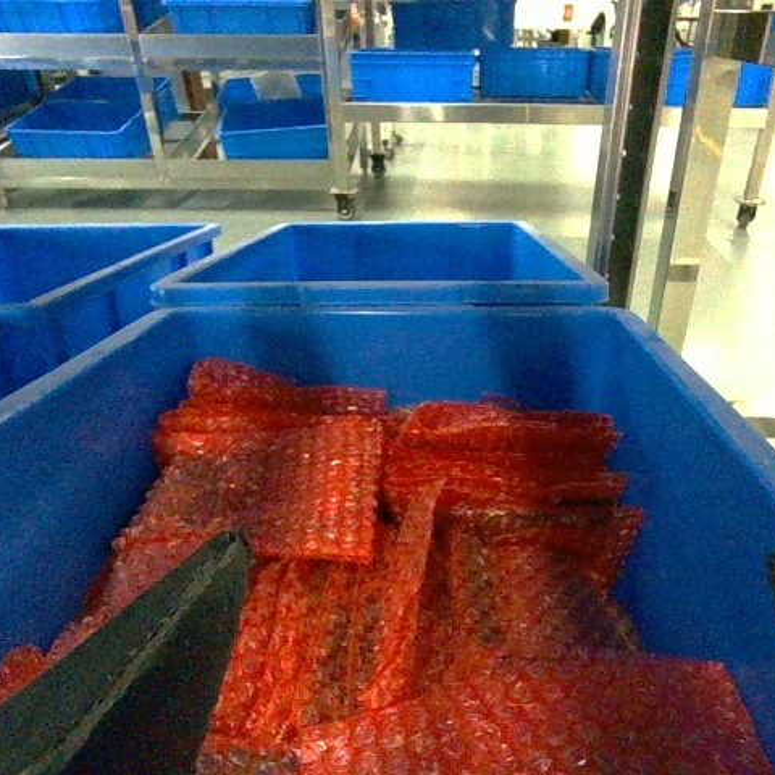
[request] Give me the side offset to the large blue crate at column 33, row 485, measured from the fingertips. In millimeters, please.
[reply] Just about 207 mm to the left.
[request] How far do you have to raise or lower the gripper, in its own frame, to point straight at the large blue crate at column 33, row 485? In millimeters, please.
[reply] It's 115 mm down.
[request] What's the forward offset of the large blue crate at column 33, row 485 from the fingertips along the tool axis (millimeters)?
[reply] Around 161 mm to go.
